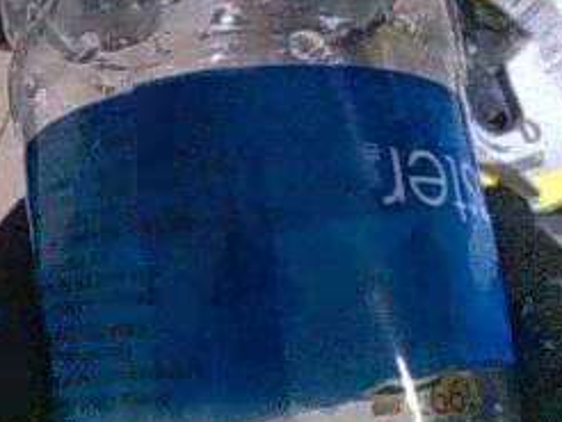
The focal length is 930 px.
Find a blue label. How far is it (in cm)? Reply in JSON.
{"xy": [261, 238], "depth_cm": 6.9}
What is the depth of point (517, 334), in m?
0.077
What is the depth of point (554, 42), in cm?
53.0
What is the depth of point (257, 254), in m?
0.069
